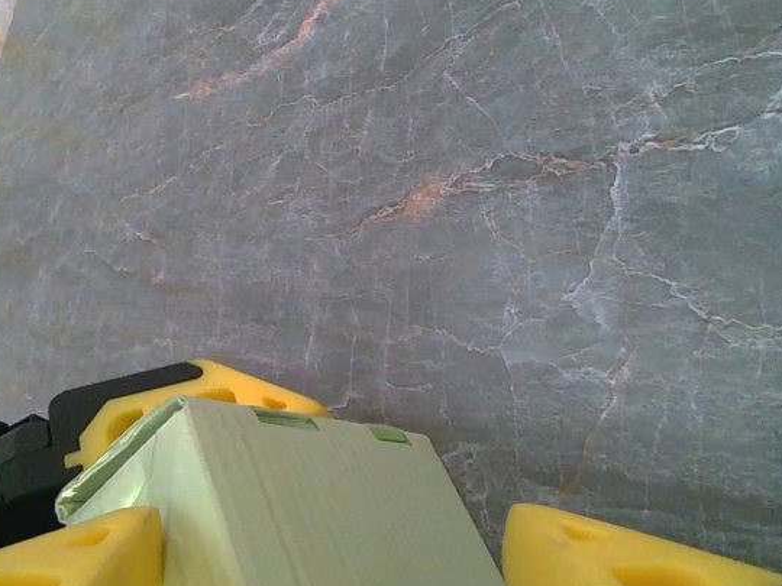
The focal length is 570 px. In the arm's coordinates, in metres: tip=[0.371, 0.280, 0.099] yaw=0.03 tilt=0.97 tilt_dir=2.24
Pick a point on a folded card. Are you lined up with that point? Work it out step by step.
Folded card: at (328, 554)
Spot straight below the gripper: (335, 532)
Error right in the picture ≈ -0.003 m
Error up in the picture ≈ -0.004 m
Picture right, in the arm's axes = (cos(yaw), sin(yaw)) = (cos(0.03), sin(0.03)) = (1.000, 0.030)
Picture up, in the arm's axes = (-sin(yaw), cos(yaw)) = (-0.030, 1.000)
Move = error right * picture right + error up * picture up = -0.003 * (1.000, 0.030) + (-0.004) * (-0.030, 1.000) = (-0.003, -0.004) m
New position = tip + move = (0.371, 0.280) + (-0.003, -0.004) = (0.368, 0.276) m
Length of the move = sqrt((-0.003)^2 + (-0.004)^2) = 0.005 m
Lined up (within 0.02 m)? 0.005 < 0.02, so yes
